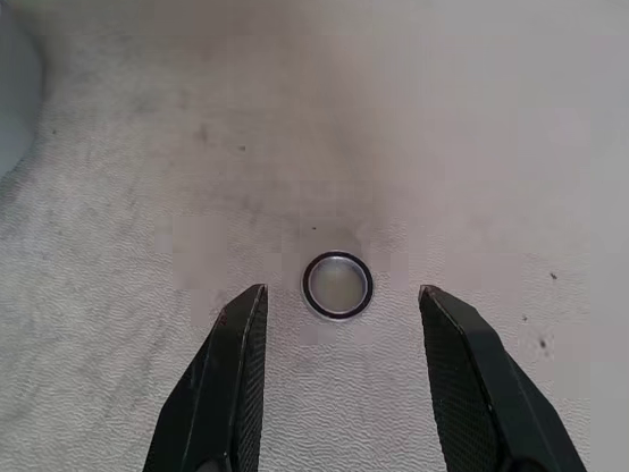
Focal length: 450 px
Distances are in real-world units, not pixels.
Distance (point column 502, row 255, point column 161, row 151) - 4.8 inches
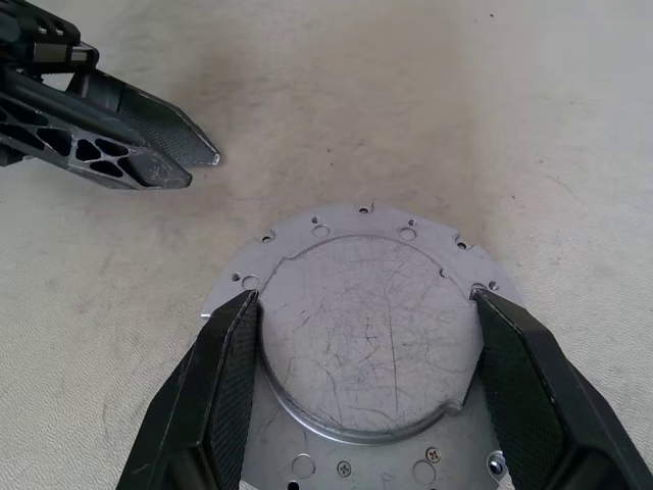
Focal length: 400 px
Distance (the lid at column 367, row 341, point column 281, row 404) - 1.0 inches
